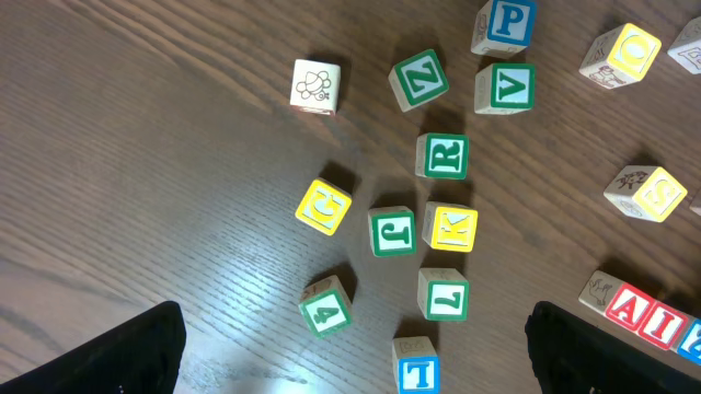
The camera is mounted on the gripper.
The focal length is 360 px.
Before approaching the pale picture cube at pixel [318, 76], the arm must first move 23mm left and 41mm up.
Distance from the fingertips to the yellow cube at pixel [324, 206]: 154mm.
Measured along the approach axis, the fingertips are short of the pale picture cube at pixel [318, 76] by 176mm.
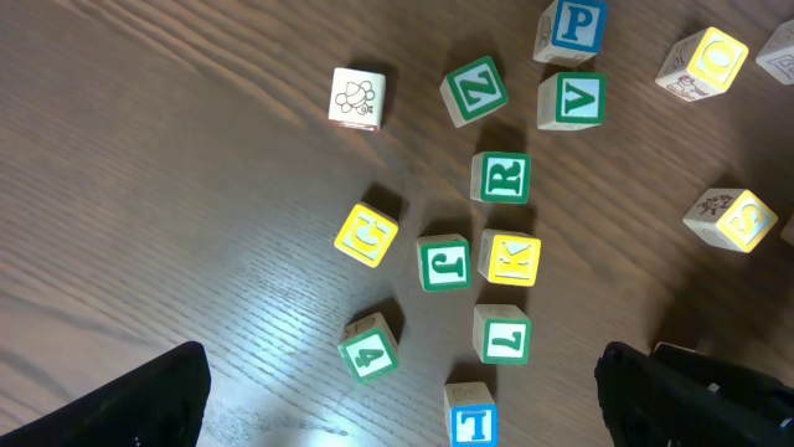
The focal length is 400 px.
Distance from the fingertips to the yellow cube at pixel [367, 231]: 154mm.
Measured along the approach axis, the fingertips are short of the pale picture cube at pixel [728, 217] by 156mm.
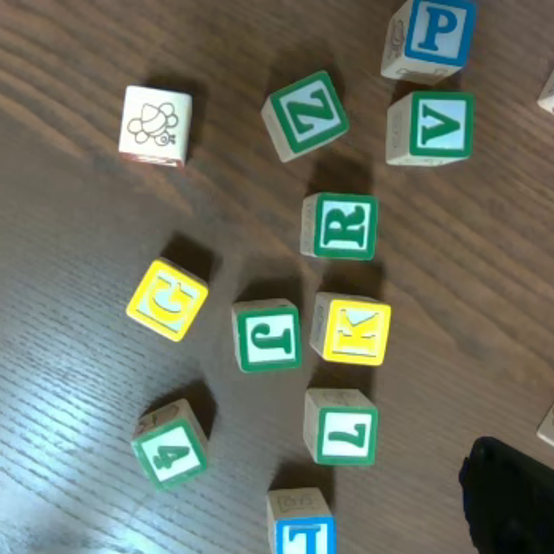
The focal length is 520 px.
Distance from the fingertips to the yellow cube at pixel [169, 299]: 154mm.
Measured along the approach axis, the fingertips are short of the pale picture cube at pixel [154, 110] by 176mm.
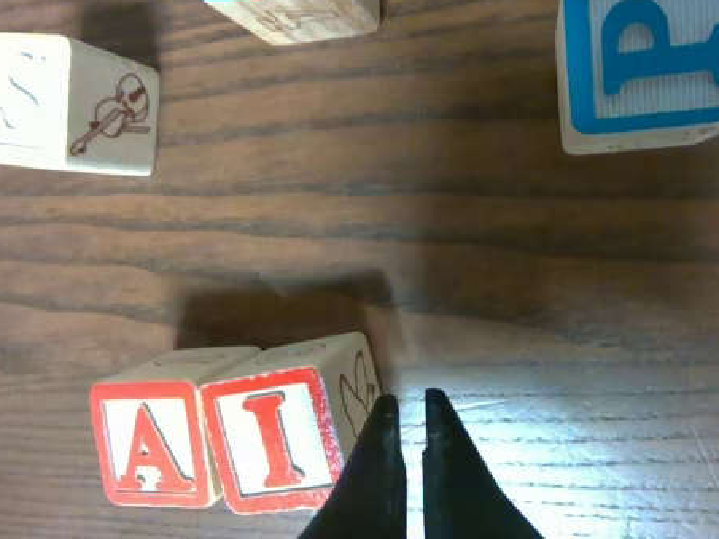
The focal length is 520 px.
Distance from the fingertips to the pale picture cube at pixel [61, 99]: 104mm.
